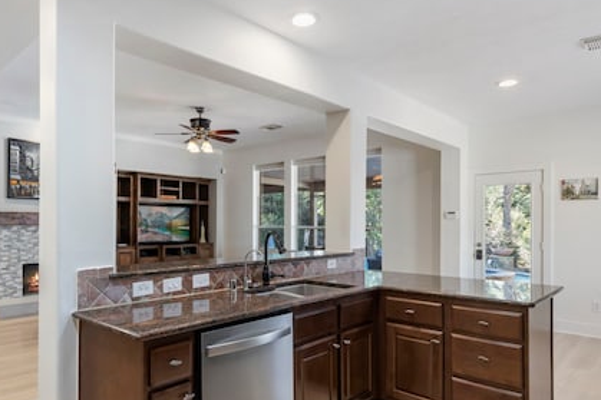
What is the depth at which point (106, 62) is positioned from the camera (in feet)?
7.00

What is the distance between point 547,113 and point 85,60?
5464mm

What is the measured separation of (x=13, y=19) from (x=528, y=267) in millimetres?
6014

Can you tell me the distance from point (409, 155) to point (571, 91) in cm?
215

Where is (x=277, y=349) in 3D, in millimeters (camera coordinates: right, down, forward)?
(-119, 749, 2097)

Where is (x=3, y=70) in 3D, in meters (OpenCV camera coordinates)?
(-2.88, -1.24, 4.02)

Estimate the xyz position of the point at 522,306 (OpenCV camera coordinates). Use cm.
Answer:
(119, 58, 242)

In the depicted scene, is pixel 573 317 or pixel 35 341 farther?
pixel 573 317

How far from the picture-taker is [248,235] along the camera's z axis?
7820 mm

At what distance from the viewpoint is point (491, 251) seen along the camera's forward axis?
20.0ft

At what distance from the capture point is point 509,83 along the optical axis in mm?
4521

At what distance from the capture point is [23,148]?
6120 millimetres

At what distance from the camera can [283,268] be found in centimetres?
323

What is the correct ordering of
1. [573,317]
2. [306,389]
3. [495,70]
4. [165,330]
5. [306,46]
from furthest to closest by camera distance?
[573,317] → [495,70] → [306,46] → [306,389] → [165,330]

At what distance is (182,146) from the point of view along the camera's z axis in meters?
7.78

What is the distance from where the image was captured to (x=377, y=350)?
2.96m

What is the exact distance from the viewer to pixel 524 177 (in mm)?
5881

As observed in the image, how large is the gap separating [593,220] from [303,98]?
397 centimetres

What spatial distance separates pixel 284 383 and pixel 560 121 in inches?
201

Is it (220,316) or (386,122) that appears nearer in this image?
(220,316)

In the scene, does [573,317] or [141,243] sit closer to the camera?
[573,317]

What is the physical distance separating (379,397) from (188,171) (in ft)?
19.7

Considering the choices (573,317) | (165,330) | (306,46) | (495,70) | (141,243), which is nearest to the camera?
(165,330)
